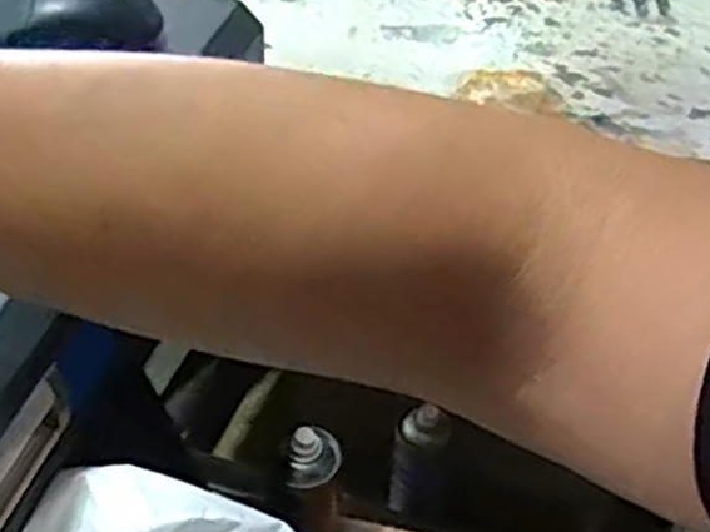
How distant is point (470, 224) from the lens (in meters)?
0.228

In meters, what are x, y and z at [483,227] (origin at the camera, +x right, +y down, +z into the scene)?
(0.031, -0.009, 0.228)

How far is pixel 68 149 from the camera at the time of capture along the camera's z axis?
24.1cm

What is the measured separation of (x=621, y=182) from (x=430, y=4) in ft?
1.764

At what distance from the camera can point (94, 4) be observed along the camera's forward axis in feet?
1.715

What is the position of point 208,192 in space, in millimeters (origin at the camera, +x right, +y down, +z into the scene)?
(-35, -18, 236)

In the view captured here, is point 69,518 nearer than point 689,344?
No

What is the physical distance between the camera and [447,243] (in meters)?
0.228

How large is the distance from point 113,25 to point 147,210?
1.060 ft

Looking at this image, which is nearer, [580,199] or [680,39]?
[580,199]

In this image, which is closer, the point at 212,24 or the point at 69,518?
the point at 69,518

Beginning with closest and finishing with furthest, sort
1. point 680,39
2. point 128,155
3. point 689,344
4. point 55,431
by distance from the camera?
point 689,344, point 128,155, point 55,431, point 680,39

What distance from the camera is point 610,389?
0.742ft

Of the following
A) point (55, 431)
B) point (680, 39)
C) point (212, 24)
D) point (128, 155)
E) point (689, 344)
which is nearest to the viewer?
point (689, 344)

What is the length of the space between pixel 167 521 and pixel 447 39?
0.414 meters

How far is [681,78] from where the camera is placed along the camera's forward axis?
26.52 inches

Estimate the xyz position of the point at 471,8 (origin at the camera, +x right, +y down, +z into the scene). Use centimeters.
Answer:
(9.0, -19.8, 74.2)

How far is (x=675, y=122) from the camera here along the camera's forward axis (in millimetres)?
638

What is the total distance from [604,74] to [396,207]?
0.494 meters

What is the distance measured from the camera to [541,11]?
28.98 inches

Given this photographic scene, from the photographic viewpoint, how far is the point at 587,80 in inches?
26.40

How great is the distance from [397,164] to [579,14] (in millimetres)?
560

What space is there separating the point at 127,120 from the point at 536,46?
0.515 m
